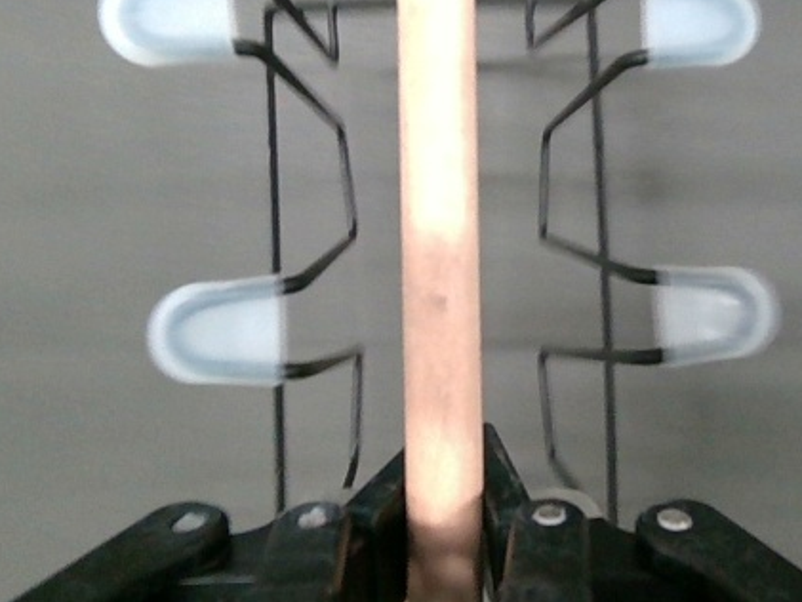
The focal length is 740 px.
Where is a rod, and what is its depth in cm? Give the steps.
Pixel: (439, 132)
Endpoints: (401, 208), (479, 206)
Size in pixels = √((479 - 401)² + (208 - 206)²) = 78 px
Real size ≈ 1.4 cm
Distance = focal length · real size / size in pixels = 740 · 1.4 / 78 = 13.3 cm
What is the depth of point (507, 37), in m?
0.39
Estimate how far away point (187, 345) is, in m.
0.13
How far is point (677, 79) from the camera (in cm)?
38.6
